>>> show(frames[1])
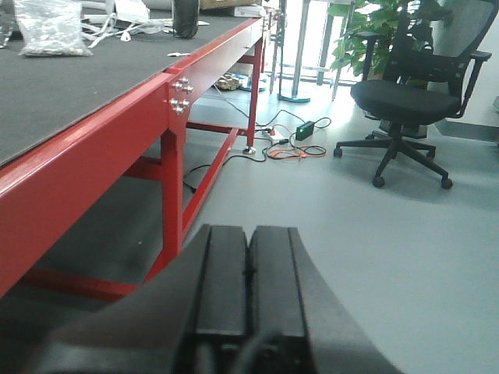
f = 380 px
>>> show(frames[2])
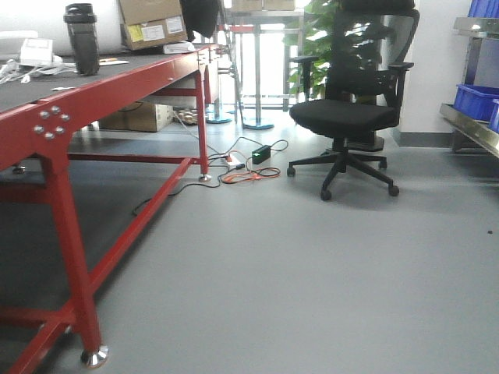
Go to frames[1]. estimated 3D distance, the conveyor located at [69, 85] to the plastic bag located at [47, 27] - 25.2 cm.
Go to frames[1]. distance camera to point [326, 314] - 7.9 cm.
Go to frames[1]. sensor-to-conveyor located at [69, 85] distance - 64.2 cm.
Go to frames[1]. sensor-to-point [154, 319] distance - 7.2 cm.
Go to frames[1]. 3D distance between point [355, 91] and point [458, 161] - 87.7 cm.
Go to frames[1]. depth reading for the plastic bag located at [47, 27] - 80.3 cm.
